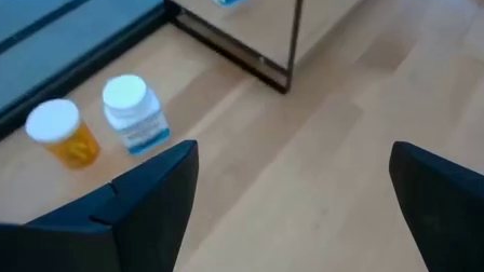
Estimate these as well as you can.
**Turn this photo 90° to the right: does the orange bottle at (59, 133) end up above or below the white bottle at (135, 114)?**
Above

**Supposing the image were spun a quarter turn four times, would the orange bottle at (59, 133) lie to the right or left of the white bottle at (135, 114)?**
Left

